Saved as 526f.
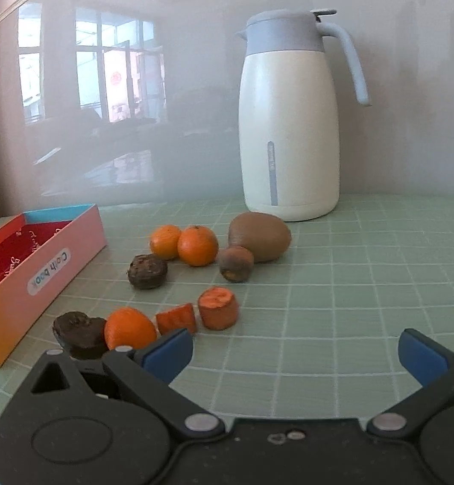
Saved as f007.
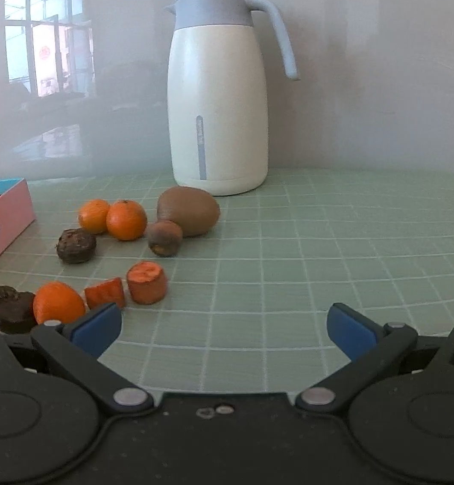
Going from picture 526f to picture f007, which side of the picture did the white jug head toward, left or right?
left

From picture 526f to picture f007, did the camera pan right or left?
right

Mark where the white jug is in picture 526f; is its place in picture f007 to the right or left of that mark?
left

